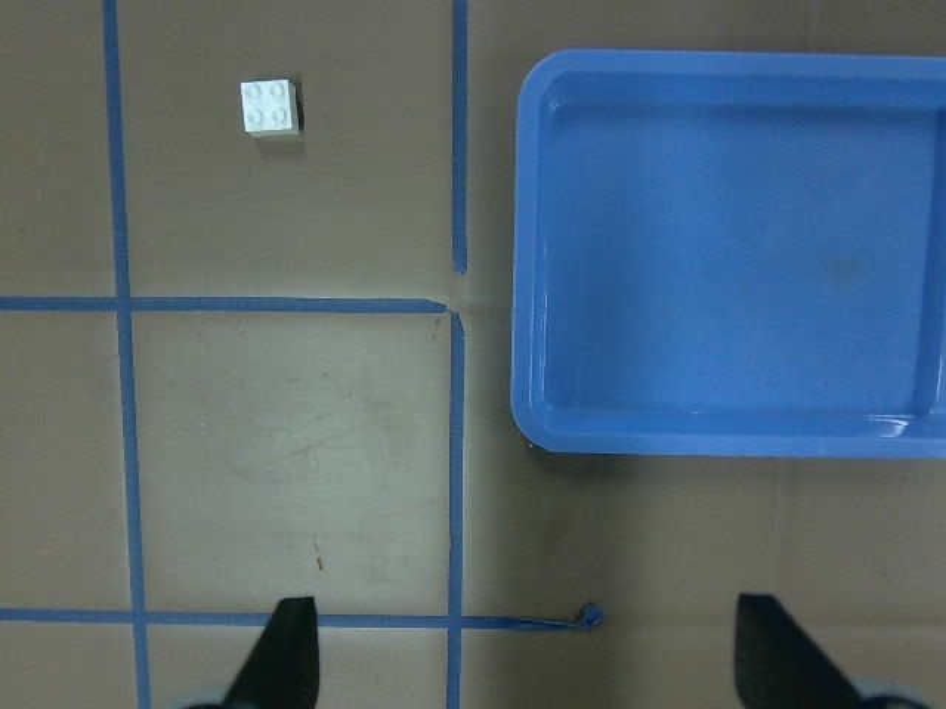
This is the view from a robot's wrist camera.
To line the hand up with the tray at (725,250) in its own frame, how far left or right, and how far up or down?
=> right 15.9cm, up 9.5cm
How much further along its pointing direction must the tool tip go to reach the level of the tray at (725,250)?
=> approximately 33.4cm
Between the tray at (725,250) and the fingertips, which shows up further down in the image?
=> the fingertips
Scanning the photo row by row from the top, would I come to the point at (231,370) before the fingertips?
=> yes
